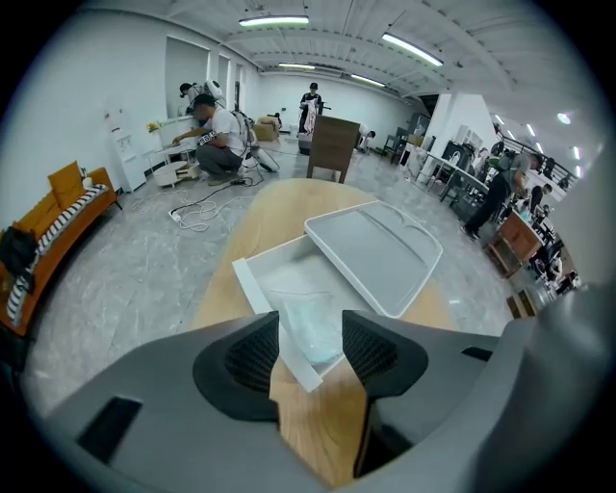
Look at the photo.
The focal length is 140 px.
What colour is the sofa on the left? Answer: The sofa is orange-brown.
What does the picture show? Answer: A gripper is held over a wooden table with an open container on it, in a large bright room where several people are busy.
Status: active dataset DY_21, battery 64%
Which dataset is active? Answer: The active dataset is DY_21.
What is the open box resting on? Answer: On the wooden table
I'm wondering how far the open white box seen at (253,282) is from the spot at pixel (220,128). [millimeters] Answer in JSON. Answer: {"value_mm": 1647}
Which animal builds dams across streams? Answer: The beaver
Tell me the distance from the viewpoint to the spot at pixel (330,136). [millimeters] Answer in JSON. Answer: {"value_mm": 1340}
